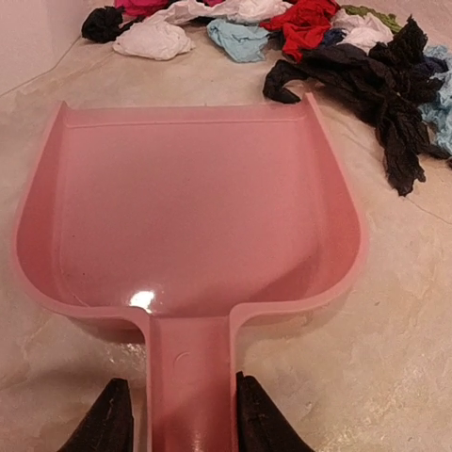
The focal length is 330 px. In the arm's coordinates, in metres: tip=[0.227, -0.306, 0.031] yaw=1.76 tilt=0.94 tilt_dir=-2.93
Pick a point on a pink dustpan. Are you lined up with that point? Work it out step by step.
Pink dustpan: at (178, 225)
Where the gripper would land if lowered vertically: (182, 391)
Offset right in the image: about -0.001 m
Offset up in the image: about 0.069 m
Image right, in the arm's axes = (cos(yaw), sin(yaw)) = (cos(1.76), sin(1.76)) = (-0.188, 0.982)
Image up, in the arm's axes = (-sin(yaw), cos(yaw)) = (-0.982, -0.188)
Move = offset right * image right + offset up * image up = -0.001 * (-0.188, 0.982) + 0.069 * (-0.982, -0.188) = (-0.068, -0.014) m
Goal = tip + move = (0.227, -0.306) + (-0.068, -0.014) = (0.159, -0.320) m
Length of the move = sqrt((-0.068)^2 + (-0.014)^2) = 0.069 m
Lined up (within 0.02 m)? 0.069 >= 0.02, so no
